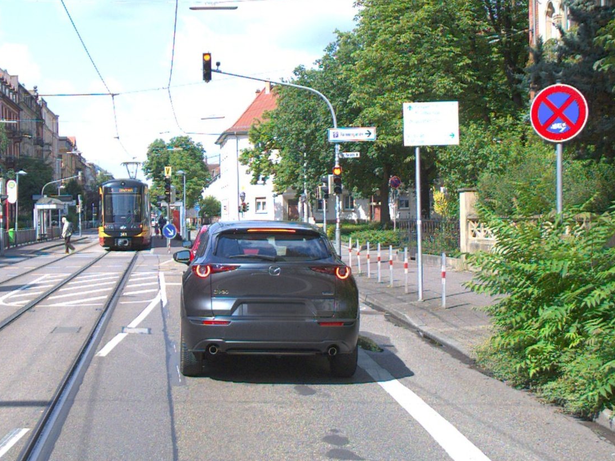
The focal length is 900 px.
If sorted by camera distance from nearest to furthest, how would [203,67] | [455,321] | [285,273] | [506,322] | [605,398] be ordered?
[605,398], [285,273], [506,322], [455,321], [203,67]

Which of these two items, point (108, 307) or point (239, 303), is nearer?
point (239, 303)

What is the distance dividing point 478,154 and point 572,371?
16.0 metres

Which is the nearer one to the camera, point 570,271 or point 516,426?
point 516,426

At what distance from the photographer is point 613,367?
7111mm

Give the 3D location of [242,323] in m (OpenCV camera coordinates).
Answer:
(-0.60, 0.83, 8.33)

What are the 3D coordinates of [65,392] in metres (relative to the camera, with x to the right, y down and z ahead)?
(-2.18, 1.39, 7.98)

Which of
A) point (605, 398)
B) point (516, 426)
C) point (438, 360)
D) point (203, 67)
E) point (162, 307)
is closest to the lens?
point (516, 426)

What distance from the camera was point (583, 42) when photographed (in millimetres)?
13090

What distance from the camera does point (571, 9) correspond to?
15.7 m

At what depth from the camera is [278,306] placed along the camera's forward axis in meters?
8.55

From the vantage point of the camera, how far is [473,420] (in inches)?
291

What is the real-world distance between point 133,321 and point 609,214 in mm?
7976

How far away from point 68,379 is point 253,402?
2026 mm

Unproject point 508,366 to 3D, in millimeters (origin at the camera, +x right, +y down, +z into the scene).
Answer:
(2087, 1351, 9595)

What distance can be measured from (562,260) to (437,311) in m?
6.37

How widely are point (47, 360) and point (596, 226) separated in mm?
5812

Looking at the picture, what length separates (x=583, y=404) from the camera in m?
7.63

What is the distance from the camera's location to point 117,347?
10.7 meters

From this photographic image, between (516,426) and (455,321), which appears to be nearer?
(516,426)

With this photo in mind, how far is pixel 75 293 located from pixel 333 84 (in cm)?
2862

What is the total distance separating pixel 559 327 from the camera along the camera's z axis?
8.50 m

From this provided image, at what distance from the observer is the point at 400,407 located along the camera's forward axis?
25.5 feet
